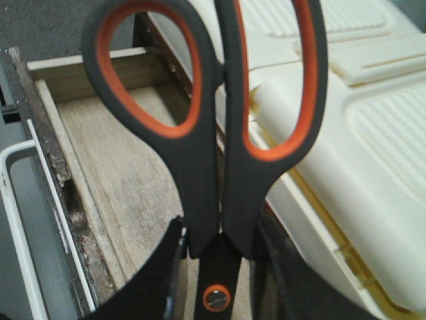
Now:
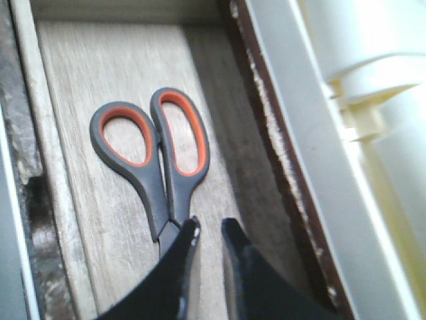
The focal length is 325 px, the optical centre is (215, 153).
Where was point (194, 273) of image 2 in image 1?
on the gripper
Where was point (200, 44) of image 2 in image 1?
[169, 93]
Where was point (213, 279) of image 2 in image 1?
hidden
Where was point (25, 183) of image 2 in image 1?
[62, 185]
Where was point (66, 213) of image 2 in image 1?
[91, 207]
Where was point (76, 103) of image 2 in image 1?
[88, 149]
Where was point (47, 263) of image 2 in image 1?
[82, 232]
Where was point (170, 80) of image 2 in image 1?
hidden
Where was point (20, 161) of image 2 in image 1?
[58, 174]
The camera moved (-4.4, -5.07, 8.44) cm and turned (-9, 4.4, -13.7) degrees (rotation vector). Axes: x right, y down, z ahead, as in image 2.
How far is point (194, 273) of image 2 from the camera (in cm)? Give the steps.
In image 1: it moves with the camera, so can't triangulate
Estimated depth ≈ 8.8 cm
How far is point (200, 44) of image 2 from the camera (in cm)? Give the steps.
In image 1: (169, 93)
Lens distortion: small
Corrected for the turn = (169, 93) rotated by (9, -4.4, 13.7) degrees = (164, 24)
Parallax in x = 164 − 200 = -36 px
Pixels from centre = 164 − 215 = -51 px
Depth = (focal length × move right − pixels from centre × move ahead) / parallax = (325 × (-4.4) − (-51) × 8.44) / (-36) = (-1430 − (-430.44)) / (-36) = -999.56 / (-36) = 27.8 cm
